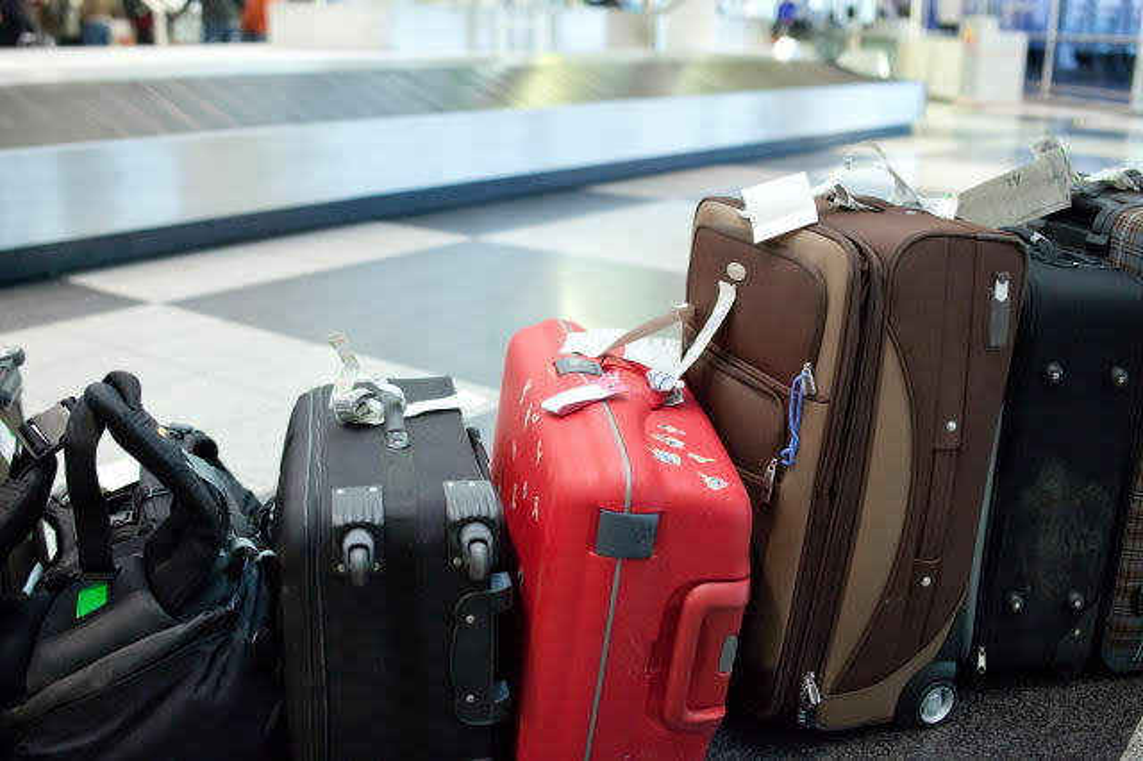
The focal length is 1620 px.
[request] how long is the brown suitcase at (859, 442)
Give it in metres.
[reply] About 0.68 meters
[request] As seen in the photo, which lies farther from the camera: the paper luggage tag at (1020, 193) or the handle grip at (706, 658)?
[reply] The paper luggage tag
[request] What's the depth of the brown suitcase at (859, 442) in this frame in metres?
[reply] About 2.06 meters
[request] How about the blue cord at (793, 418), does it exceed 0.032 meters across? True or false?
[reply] False
